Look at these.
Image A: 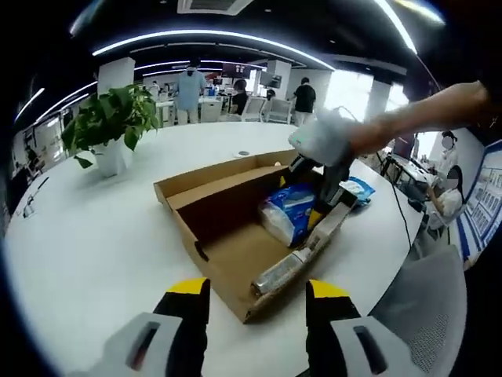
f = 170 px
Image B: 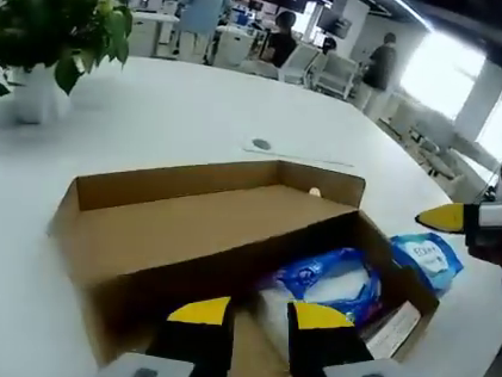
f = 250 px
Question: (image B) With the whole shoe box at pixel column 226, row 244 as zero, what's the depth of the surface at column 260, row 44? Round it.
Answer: ~2.51 m

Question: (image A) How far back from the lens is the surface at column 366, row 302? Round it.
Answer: ~0.20 m

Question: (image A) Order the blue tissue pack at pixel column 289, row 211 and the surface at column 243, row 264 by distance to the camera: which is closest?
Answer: the surface at column 243, row 264

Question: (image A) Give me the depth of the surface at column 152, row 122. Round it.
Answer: ~0.42 m

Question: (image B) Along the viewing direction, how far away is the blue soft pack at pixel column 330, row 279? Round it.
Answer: ~0.23 m

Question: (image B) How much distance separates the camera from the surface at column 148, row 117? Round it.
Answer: ~0.47 m

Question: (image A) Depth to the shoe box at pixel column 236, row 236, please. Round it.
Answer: ~0.29 m

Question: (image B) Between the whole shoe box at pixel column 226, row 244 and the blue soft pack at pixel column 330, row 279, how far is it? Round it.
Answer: ~0.12 m

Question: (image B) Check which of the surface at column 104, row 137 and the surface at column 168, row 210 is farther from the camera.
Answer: the surface at column 104, row 137

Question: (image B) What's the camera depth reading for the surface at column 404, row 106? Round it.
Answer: ~3.63 m

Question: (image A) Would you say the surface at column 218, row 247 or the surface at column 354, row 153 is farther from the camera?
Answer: the surface at column 218, row 247

